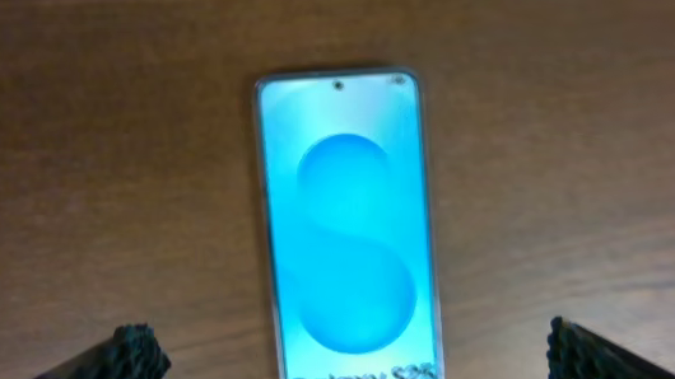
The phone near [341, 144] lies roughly four inches from the fingertips.
